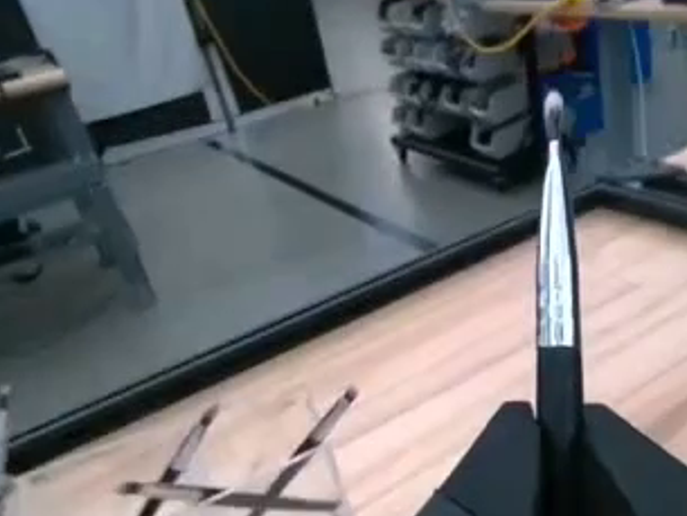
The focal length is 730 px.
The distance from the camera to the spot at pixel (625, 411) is 0.39 m.
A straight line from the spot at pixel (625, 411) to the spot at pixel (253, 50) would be 4.82 m long.
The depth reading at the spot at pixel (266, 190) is 3.78 m.
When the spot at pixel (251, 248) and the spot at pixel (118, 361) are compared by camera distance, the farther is the spot at pixel (251, 248).
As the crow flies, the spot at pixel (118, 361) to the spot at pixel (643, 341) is 2.23 m.
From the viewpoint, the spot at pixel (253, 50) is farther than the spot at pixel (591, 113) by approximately 1.79 m.
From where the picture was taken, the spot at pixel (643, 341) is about 0.45 m away.
